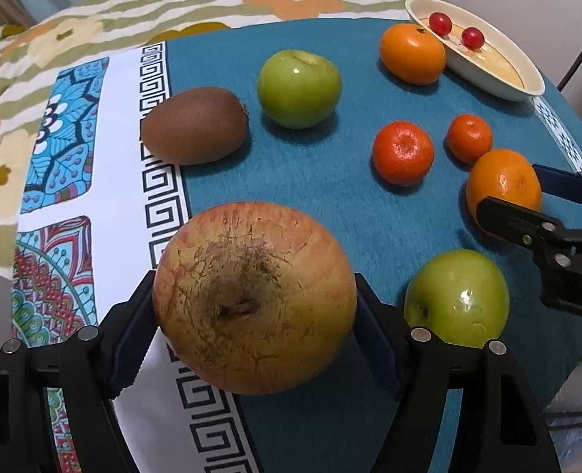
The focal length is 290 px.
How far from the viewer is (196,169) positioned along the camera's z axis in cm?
16.5

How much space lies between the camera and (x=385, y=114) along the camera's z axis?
0.644ft

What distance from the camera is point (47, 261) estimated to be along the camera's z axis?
0.130 m

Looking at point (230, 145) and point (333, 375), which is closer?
point (333, 375)

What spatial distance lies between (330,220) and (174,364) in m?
0.111

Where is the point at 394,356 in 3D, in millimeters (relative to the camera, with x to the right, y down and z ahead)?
(30, 34, 73)

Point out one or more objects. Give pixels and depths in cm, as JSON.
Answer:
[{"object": "orange", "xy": [413, 54], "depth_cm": 18.1}, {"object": "green apple", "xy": [458, 298], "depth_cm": 9.9}, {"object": "big red-yellow apple", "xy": [255, 303], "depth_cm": 8.1}, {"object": "kiwi", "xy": [194, 131], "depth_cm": 14.2}, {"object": "teal cloth", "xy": [328, 195], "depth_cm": 16.6}]

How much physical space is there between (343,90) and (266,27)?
0.414 ft

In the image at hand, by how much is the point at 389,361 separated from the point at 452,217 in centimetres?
12.8

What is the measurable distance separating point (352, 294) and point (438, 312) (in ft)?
0.139

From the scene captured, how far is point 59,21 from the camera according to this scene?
1.720 feet

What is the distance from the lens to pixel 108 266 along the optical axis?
0.136m

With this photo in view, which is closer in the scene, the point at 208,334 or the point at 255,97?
the point at 208,334

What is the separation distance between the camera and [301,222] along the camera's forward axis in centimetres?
9.2

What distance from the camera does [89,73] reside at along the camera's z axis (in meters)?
0.201

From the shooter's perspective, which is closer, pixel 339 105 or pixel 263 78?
pixel 263 78

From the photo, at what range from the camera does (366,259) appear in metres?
0.152

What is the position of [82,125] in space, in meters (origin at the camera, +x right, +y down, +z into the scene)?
(-0.162, -0.083, 0.171)
